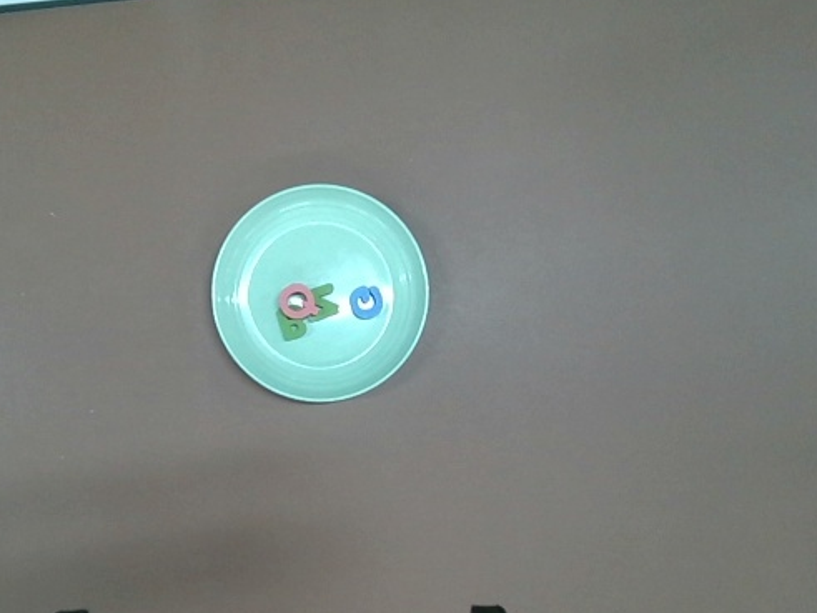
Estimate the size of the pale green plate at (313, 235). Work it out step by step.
True span ≈ 19.8 cm
Edges: (243, 370), (396, 217)
Apparent span = √((396 - 243)² + (370 - 217)²) = 216 px
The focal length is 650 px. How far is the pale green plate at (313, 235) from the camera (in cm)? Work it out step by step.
Distance = focal length · true span / apparent span = 650 · 19.8 / 216 = 59.6 cm
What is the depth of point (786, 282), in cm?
60.8
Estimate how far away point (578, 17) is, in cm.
60.2
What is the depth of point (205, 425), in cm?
61.2
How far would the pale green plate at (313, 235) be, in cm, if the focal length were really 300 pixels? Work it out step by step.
Distance = focal length · true span / apparent span = 300 · 19.8 / 216 = 27.5 cm
